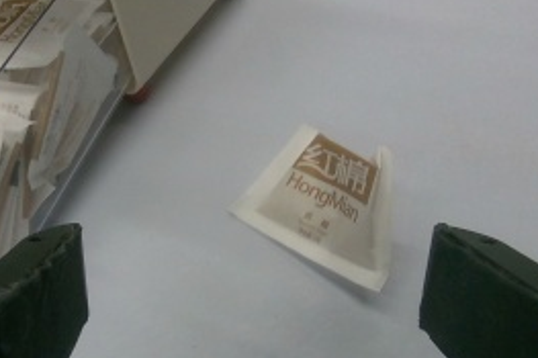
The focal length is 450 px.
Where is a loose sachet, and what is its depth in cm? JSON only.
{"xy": [322, 203], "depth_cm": 16.7}
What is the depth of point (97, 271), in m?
0.18
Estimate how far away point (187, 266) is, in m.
0.17
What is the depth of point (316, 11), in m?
0.27
